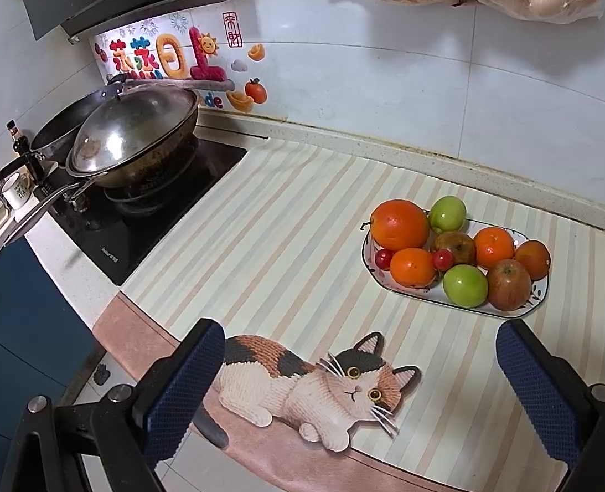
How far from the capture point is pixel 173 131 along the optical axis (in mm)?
556

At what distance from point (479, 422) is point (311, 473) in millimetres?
202

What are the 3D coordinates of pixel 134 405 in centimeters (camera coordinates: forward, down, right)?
(7.1, 4.0, -4.4)

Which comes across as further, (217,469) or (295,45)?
(217,469)

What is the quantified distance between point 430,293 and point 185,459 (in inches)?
44.11

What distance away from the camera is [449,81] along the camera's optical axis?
44.3cm

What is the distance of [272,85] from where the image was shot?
650 mm

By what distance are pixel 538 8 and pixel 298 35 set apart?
41.2cm

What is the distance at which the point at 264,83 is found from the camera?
0.659 metres

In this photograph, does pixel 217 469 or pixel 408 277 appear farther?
pixel 217 469

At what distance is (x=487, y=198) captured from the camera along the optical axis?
1.740 ft

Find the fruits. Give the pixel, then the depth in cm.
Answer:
(458, 251), 39.9 cm

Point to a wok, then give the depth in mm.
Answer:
(133, 141), 531 mm

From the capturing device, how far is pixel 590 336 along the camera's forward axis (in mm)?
336

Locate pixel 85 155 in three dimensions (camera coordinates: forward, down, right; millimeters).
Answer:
(534, -157, -420)

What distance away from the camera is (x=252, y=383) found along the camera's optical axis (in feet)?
1.348

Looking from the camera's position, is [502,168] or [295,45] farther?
[295,45]

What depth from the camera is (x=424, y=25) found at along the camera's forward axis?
397mm

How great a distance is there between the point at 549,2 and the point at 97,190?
964mm
